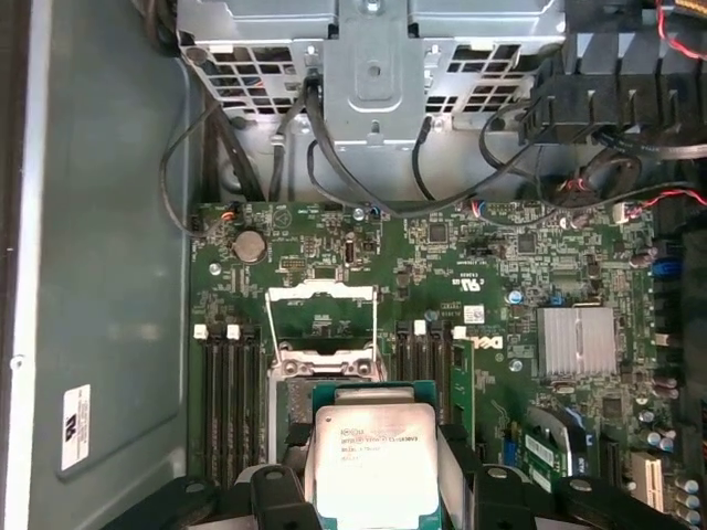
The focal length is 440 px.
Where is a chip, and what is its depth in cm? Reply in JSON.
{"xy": [526, 240], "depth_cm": 28.6}
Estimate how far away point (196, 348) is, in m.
0.283
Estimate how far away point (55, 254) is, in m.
0.164
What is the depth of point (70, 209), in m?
0.173
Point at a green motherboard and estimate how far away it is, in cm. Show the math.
Position in the image: (479, 300)
Edge pixels: (190, 345), (655, 345)
Span in pixels = 655 − 190 = 465 px
Actual span ≈ 30.0 cm
Depth = focal length × actual span / span in pixels = 440 × 30.0 / 465 = 28.4 cm
